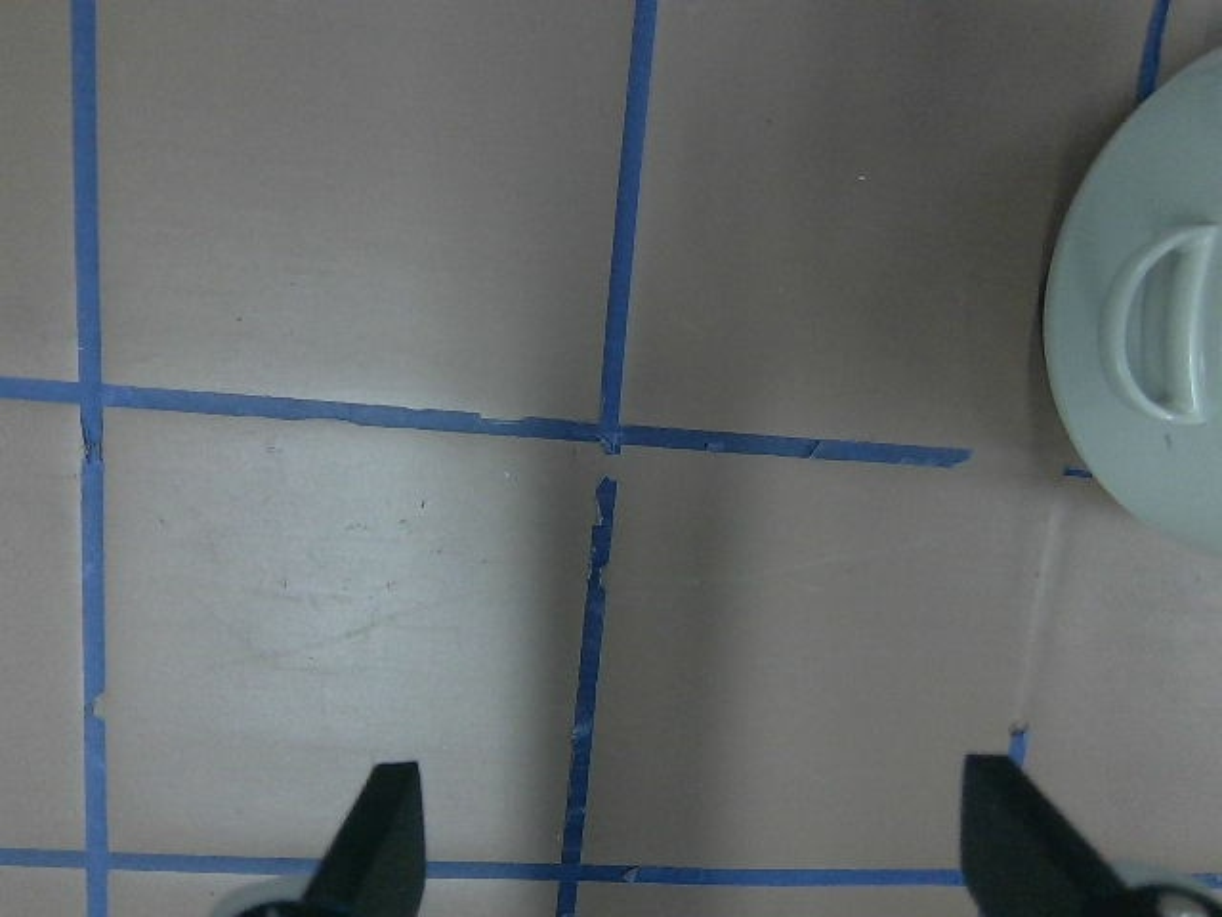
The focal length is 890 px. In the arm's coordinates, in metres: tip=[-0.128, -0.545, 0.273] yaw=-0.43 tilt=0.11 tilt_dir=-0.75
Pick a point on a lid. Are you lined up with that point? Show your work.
Lid: at (1135, 281)
Where the gripper would land: (586, 496)
Offset right in the image: about 0.193 m
Offset up in the image: about 0.094 m
Image right, in the arm's axes = (cos(yaw), sin(yaw)) = (cos(-0.43), sin(-0.43)) = (0.909, -0.417)
Image up, in the arm's axes = (-sin(yaw), cos(yaw)) = (0.417, 0.909)
Move = offset right * image right + offset up * image up = 0.193 * (0.909, -0.417) + 0.094 * (0.417, 0.909) = (0.215, 0.005) m
Goal = tip + move = (-0.128, -0.545) + (0.215, 0.005) = (0.087, -0.540) m
Length of the move = sqrt(0.215^2 + 0.005^2) = 0.215 m
Lined up (within 0.02 m)? 0.215 >= 0.02, so no
